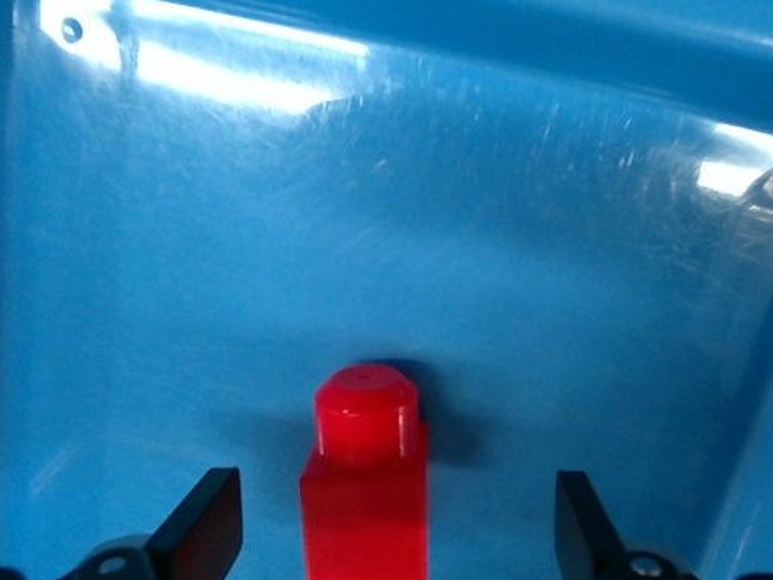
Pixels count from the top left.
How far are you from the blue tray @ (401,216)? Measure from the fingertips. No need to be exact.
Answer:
About 8 cm
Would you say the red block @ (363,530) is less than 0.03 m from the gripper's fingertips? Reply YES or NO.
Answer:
YES
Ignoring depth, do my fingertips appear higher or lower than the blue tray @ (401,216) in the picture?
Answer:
Lower
